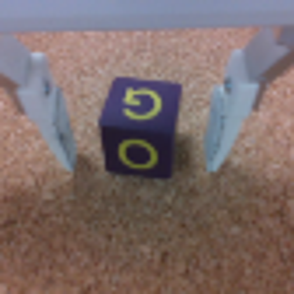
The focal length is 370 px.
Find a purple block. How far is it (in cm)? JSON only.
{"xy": [138, 120], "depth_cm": 16.7}
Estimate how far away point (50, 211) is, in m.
0.175
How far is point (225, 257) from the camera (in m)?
0.161
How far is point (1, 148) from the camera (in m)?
0.200
